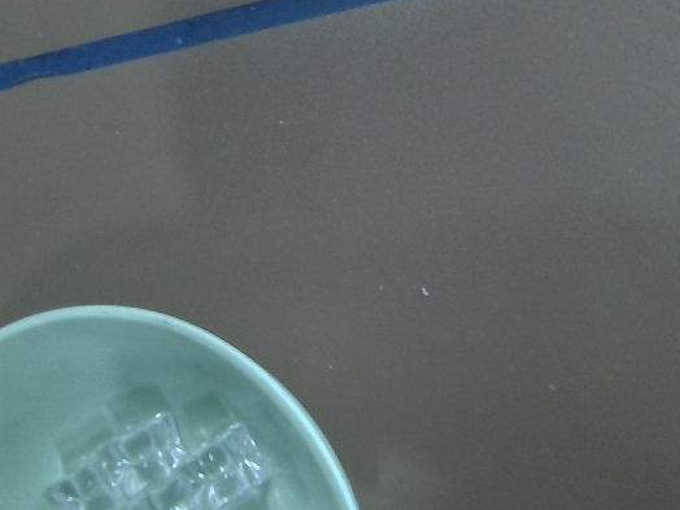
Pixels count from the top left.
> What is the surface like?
It is a plain, dull grey-brown surface with a few small light specks.
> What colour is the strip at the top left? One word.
Blue
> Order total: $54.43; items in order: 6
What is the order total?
The order total is $54.43.
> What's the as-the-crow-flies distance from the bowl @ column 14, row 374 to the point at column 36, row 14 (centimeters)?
The distance separating the bowl @ column 14, row 374 and the point at column 36, row 14 is roughly 12.8 centimetres.
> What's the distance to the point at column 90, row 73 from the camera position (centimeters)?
From the viewpoint of this photo, the point at column 90, row 73 is 20.8 centimetres away.
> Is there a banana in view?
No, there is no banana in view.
